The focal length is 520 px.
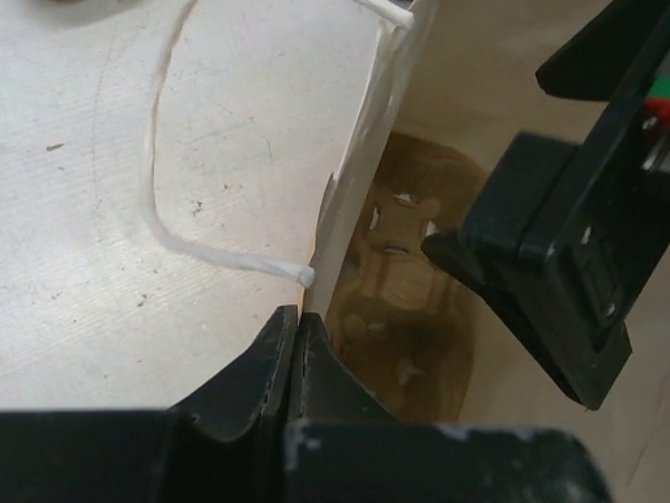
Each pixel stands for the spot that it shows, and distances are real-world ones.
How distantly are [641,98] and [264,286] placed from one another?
318 mm

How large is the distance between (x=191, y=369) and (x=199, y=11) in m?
0.275

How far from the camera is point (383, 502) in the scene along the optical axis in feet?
0.098

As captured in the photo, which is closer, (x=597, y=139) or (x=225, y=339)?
(x=597, y=139)

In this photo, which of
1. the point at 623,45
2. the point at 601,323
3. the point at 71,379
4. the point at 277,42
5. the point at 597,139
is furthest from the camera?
the point at 277,42

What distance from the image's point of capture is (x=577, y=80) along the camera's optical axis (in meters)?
0.197

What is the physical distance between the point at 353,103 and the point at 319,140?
0.042 m

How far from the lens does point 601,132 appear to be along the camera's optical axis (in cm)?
8.6

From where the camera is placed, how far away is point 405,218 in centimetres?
37.5

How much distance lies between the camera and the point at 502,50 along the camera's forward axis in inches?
10.45

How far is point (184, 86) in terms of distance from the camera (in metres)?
0.390

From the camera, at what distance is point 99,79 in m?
0.379

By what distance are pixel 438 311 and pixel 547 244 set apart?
28.2 cm

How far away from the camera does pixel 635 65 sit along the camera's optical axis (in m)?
0.090

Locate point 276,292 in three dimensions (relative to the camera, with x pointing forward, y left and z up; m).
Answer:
(0.384, 0.044, -0.030)

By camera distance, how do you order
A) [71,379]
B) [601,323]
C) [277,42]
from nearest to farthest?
[601,323], [71,379], [277,42]

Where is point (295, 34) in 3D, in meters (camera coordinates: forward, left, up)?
(0.411, 0.031, 0.173)

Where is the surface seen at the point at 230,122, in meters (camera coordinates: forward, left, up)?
(0.393, 0.080, 0.099)

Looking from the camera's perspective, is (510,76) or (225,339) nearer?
(510,76)

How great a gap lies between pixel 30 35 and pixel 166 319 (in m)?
0.234

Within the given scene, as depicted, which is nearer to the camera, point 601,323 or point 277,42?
point 601,323

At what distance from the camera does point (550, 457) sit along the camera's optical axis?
0.032 metres

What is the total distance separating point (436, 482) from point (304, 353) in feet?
0.252
